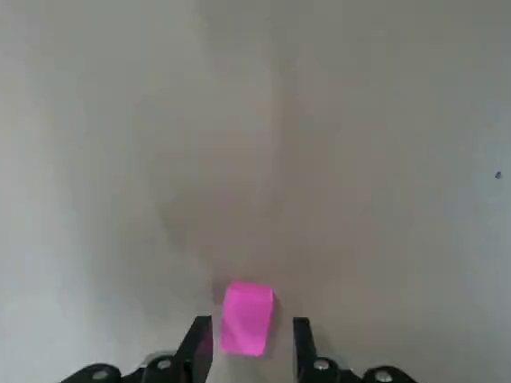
Would a ruler show the pink block near (247, 306) as wider than 4.7 cm?
no
Sanity check: how long is the pink block near (247, 306) really? Use a full sentence.
The estimated length of the pink block near (247, 306) is 3.5 cm.
